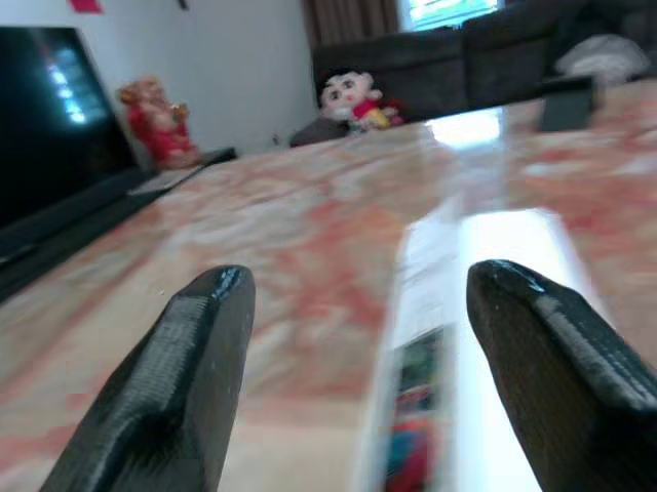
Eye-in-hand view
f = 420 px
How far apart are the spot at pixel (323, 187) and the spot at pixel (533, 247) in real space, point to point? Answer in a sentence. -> The distance from the spot at pixel (323, 187) to the spot at pixel (533, 247) is 14.6 in.
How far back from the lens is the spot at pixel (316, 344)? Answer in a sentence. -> In camera coordinates, the spot at pixel (316, 344) has a depth of 11.1 in.
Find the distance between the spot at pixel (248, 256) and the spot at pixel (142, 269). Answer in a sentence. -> Going straight from the spot at pixel (248, 256) to the spot at pixel (142, 269) covers 5.6 in.
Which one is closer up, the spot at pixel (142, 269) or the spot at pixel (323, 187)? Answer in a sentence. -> Of the spot at pixel (142, 269) and the spot at pixel (323, 187), the camera is closer to the spot at pixel (142, 269).
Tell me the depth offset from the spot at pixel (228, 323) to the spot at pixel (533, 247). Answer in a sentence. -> The distance from the camera to the spot at pixel (533, 247) exceeds that to the spot at pixel (228, 323) by 7.1 in.
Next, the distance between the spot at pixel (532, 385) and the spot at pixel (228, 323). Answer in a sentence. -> The real-world distance between the spot at pixel (532, 385) and the spot at pixel (228, 323) is approximately 2.2 in.
